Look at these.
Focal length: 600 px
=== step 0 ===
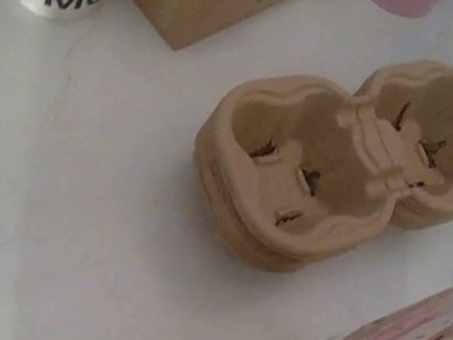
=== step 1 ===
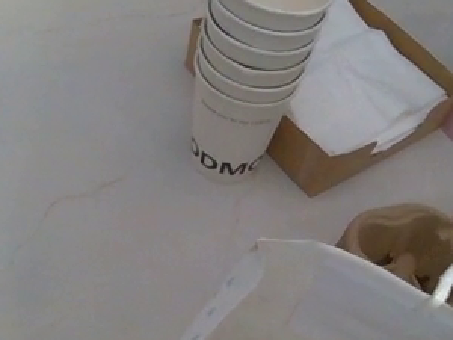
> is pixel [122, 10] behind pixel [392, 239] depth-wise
yep
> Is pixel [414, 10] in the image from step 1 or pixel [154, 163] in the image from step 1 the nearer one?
pixel [154, 163] in the image from step 1
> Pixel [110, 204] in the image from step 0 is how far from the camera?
358 millimeters
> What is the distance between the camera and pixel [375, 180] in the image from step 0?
355 millimeters
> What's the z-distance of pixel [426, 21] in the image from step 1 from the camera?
799 millimeters
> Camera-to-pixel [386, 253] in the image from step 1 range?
472 millimeters
